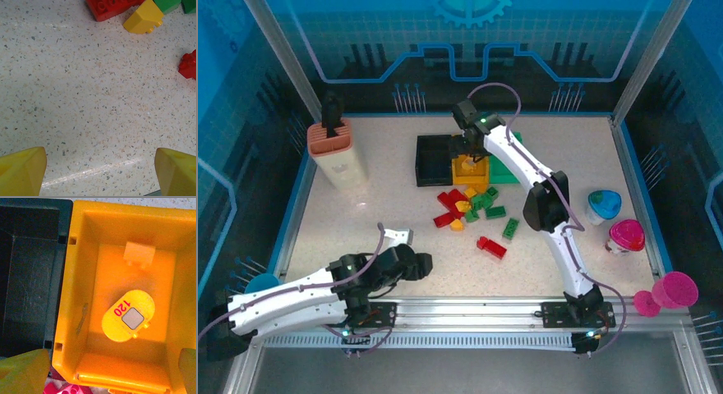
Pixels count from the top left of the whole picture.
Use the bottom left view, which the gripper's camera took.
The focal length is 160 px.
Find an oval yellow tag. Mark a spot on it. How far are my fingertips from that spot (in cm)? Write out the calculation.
Where the fingertips would meet: at (113, 357), depth ≈ 9.3 cm
Oval yellow tag: at (128, 316), depth ≈ 17.0 cm
Forward = object depth - fingertip depth = 17.0 - 9.3 = 7.7 cm
Right of the fingertips ≈ 1.7 cm
Down from the fingertips ≈ -1.4 cm
Total distance = √(forward² + right² + down²) = √(7.7² + 1.7² + (-1.4)²) = 8.0 cm
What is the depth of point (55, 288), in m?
0.13
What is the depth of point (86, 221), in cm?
14.0
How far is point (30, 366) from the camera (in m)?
0.07
